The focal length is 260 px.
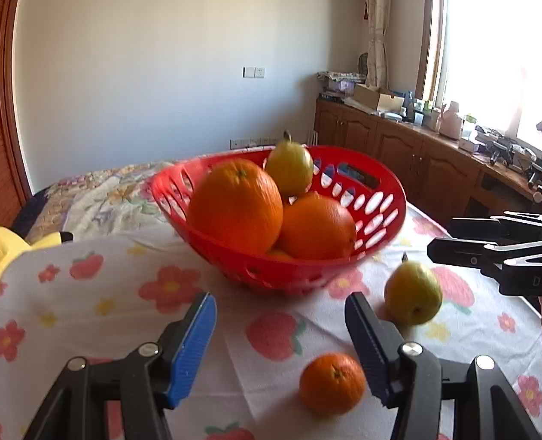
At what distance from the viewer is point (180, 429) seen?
0.432 feet

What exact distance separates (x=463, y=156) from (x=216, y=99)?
1.717 metres

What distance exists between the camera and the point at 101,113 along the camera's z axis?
154.1cm

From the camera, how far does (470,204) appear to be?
1.065 meters

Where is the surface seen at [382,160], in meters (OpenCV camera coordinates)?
(0.731, -0.396, 1.598)

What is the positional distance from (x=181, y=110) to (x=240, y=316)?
6.345 ft

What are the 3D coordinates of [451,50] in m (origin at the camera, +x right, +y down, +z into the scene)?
(1.308, -1.284, 1.296)

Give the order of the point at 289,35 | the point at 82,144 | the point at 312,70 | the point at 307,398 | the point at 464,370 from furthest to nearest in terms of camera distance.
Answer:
the point at 312,70 > the point at 289,35 > the point at 82,144 > the point at 307,398 > the point at 464,370

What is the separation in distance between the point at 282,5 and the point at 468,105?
157.8 centimetres

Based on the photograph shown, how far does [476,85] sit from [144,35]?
233.4 centimetres

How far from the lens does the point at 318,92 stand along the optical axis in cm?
211.1

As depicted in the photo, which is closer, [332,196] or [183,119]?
[332,196]

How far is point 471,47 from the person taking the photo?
3.740 ft

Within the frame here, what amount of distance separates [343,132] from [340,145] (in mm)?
122

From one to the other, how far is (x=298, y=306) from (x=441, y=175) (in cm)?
134.6

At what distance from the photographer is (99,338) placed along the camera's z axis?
0.184m

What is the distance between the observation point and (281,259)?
6.01 inches

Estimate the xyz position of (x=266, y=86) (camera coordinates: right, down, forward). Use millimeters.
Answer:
(-49, -1074, 1938)

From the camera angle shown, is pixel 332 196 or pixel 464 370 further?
pixel 332 196

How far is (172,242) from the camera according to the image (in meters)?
0.311

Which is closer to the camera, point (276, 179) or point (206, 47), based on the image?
point (276, 179)

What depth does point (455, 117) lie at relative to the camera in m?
1.215

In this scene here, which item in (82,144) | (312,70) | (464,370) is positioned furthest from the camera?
(312,70)
